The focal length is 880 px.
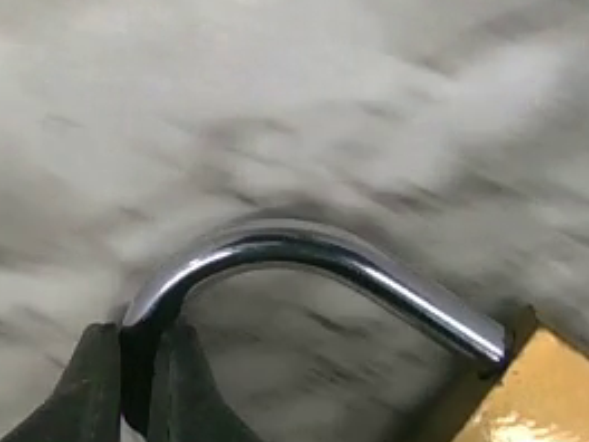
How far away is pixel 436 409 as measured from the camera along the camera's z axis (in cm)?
14.6

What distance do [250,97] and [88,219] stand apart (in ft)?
0.114

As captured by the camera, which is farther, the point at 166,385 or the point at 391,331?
the point at 391,331

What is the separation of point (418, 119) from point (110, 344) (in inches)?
2.29

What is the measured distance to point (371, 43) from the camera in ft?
0.440

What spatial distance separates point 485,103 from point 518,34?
0.011m

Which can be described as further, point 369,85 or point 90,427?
point 369,85

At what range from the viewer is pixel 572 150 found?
5.35 inches

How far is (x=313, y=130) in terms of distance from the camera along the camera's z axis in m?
0.138

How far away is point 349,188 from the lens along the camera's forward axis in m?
0.140

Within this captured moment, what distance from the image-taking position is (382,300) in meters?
0.140

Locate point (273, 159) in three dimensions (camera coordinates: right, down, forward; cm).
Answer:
(-0.4, -1.0, 14.0)

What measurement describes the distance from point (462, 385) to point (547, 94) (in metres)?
0.046

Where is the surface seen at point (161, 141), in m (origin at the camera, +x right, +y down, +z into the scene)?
(-0.022, -0.013, 0.141)

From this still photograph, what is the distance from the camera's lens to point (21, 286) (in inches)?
5.91

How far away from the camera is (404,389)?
14.9 cm

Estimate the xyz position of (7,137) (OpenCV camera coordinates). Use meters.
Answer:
(-0.048, -0.014, 0.143)

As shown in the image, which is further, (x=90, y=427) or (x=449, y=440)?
(x=449, y=440)

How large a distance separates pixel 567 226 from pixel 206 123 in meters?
0.058

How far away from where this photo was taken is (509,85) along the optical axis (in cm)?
13.4

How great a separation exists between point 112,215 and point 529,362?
0.227 feet
